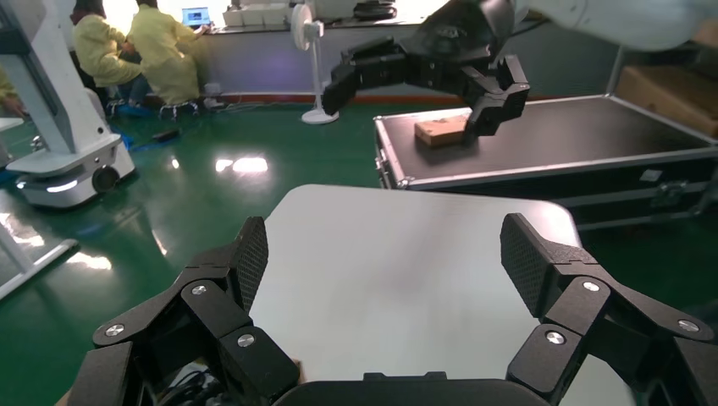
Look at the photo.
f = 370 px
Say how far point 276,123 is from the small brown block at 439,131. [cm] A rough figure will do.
The real-world distance between point 276,123 and the small brown block at 439,131 is approximately 219 centimetres.
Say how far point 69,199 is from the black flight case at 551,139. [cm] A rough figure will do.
The real-world distance between point 69,199 and the black flight case at 551,139 is approximately 258 centimetres.
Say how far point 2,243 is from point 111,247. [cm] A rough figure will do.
The real-world distance between point 2,243 and point 111,247 is approximately 40 centimetres.
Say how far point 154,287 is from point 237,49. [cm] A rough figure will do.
The real-world distance between point 154,287 and point 237,49 is approximately 266 centimetres.
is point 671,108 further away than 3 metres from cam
No.
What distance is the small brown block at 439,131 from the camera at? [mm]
In camera coordinates, the small brown block at 439,131 has a depth of 1477 millimetres.
